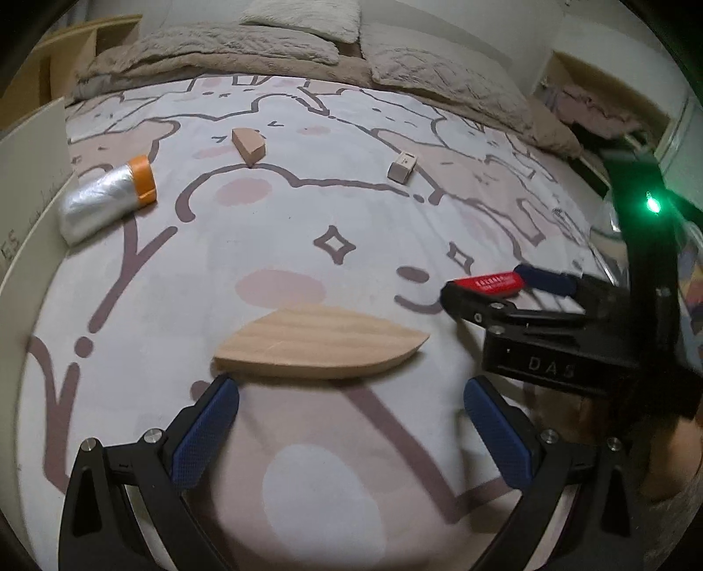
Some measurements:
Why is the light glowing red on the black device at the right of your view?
The light on that black device is glowing green, not red.
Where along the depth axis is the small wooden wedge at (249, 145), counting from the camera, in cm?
22 centimetres
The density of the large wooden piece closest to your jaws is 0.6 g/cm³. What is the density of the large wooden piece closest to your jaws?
0.6 g/cm³
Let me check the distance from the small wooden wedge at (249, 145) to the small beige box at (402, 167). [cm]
15 centimetres
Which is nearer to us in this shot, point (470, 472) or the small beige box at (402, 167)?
point (470, 472)
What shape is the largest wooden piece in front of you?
Long and pointed, like a boat
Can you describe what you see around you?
I see a bed covered with a pale sheet printed with cartoon animals, with quilted pillows at the far end. A few wooden pieces and a silvery roll with an orange band lie on the sheet. A second black gripper reaches in from the right, holding something red.
